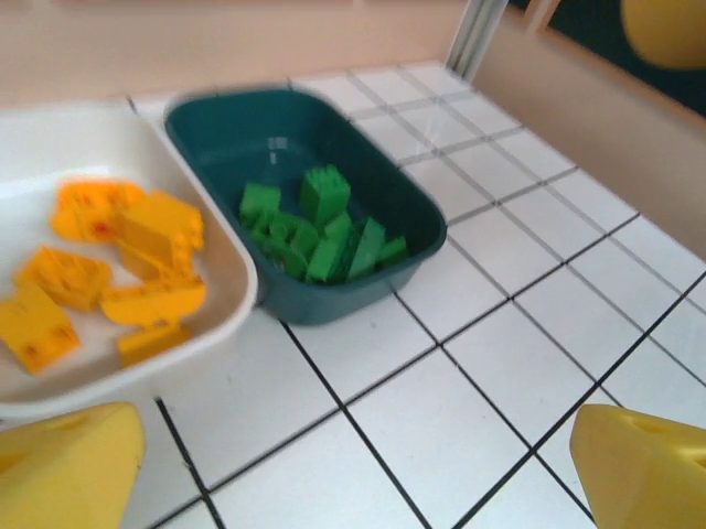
How far should the hand move laterally to line up with the dark teal plastic tray seen at x=263, y=137? Measure in centimeters.
9.5 centimetres to the left

How much left-right adjustment before the fingers are lined up with the green lego seen at x=324, y=193? Measure in centimeters.
2.6 centimetres to the left

With 38 centimetres more along my pointing direction, would I still be short of the yellow-orange lego seen at x=74, y=280?
no

Looking at the image, how far left or right of the fingertips is the yellow-orange lego seen at x=74, y=280? Measure in centimeters.
18.7 centimetres to the left

What's the approach-axis offset to the green lego seen at x=324, y=193 from the fingertips? Measure in centimeters.
roughly 29.6 centimetres

